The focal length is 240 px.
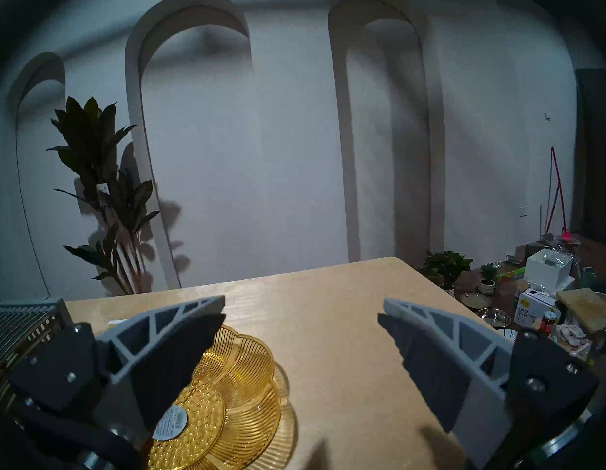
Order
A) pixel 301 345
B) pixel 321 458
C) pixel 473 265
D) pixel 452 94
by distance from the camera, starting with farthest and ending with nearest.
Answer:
1. pixel 473 265
2. pixel 452 94
3. pixel 301 345
4. pixel 321 458

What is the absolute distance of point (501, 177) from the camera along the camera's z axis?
1.74 m

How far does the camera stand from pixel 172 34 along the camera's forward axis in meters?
1.34

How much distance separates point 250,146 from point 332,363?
1608mm

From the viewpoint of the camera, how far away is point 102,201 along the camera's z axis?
1235 millimetres

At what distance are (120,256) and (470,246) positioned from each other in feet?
8.59

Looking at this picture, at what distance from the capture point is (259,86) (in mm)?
1360

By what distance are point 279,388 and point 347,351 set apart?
86 mm

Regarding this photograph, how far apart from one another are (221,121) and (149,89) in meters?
0.55

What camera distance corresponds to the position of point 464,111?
1.56 m

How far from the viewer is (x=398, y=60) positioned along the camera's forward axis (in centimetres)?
160.3

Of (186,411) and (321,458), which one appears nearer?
(321,458)

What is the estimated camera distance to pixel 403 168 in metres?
1.81

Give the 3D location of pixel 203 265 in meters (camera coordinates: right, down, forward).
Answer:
(-0.765, 0.236, 1.790)

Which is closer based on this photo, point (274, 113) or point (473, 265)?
point (274, 113)

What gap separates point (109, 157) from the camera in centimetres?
128.7

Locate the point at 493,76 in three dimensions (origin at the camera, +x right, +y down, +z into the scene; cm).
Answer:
(151.8, -126.2, 152.6)

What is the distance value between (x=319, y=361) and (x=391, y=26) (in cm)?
222.8

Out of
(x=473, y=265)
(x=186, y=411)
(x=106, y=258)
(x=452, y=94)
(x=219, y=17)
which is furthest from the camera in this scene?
(x=473, y=265)

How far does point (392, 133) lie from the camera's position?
1735 mm

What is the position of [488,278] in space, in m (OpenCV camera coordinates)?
(1.287, 0.301, 1.500)

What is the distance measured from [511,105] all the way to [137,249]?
3067mm

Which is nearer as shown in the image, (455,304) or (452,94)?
(455,304)
